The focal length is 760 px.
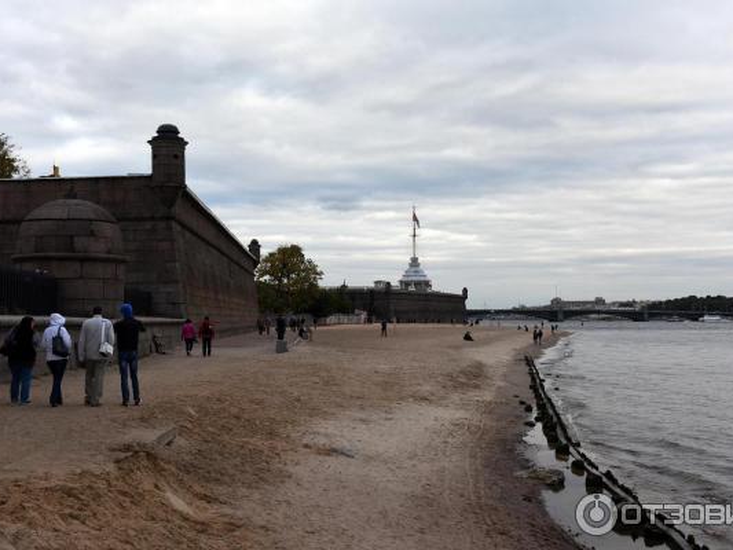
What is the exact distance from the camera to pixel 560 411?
2330 cm

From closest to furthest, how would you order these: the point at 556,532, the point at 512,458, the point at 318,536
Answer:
1. the point at 318,536
2. the point at 556,532
3. the point at 512,458

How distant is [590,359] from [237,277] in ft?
85.4

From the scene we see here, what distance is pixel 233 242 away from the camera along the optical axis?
5265 cm

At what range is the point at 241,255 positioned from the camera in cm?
5828

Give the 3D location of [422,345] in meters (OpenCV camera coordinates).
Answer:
(3.88, 4.87, 52.21)

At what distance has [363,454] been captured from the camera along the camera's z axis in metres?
13.1

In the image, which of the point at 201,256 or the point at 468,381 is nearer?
the point at 468,381

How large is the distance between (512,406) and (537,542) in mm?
13589

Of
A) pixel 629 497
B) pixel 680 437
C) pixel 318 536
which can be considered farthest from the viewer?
pixel 680 437

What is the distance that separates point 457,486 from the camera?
1177cm

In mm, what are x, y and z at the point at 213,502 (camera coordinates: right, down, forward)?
(-1760, 2624, 8755)

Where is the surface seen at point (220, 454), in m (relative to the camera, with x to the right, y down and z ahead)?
(-2.08, 2.56, 10.81)

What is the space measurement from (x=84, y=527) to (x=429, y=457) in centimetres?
811

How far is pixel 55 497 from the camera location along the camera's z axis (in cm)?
696

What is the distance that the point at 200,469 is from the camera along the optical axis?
981 centimetres

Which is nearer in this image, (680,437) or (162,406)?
(162,406)

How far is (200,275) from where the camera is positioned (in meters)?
36.5

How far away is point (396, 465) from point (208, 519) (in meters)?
5.17

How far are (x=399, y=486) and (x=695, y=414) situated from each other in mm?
15933

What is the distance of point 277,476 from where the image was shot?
10.5m

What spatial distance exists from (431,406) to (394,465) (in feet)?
25.4

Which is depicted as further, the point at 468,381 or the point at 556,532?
the point at 468,381
